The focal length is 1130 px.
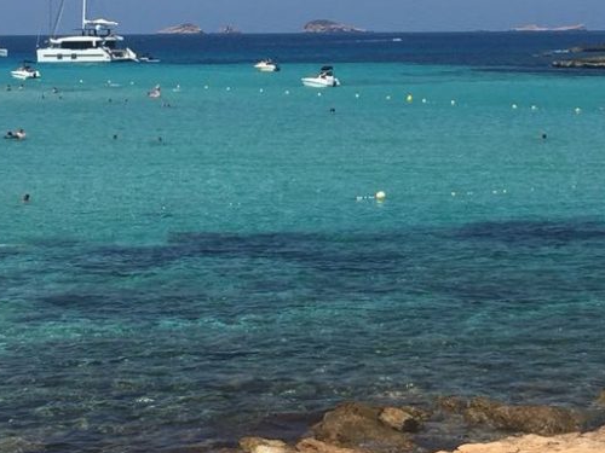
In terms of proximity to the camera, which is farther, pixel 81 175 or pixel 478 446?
pixel 81 175

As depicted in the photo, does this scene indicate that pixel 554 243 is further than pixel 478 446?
Yes

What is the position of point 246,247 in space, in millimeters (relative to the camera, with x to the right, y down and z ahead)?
(-1660, 615, 33829)

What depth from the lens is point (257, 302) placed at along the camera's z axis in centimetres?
2720

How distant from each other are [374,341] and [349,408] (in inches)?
183

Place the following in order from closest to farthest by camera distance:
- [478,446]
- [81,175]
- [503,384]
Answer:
[478,446], [503,384], [81,175]

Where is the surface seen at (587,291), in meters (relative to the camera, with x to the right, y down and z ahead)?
(7.03, 1.61, 27.62)

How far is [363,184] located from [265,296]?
18509mm

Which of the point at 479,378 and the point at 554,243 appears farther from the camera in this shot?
the point at 554,243

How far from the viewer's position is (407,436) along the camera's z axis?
1868 cm

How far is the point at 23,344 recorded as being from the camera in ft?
79.2

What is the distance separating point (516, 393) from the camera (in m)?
20.7

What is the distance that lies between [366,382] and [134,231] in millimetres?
16745

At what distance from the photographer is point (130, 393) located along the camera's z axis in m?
21.1

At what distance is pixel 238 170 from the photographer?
50333mm

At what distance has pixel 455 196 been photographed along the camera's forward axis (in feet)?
139

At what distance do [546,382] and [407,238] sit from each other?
1378cm

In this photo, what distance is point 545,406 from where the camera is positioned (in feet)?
64.5

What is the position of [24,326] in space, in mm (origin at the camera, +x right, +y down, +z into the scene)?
(-6134, 2230, 25433)

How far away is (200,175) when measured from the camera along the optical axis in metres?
49.0

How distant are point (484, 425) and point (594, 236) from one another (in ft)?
55.0

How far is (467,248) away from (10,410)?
54.0ft

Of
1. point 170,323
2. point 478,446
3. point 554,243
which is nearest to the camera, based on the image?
point 478,446
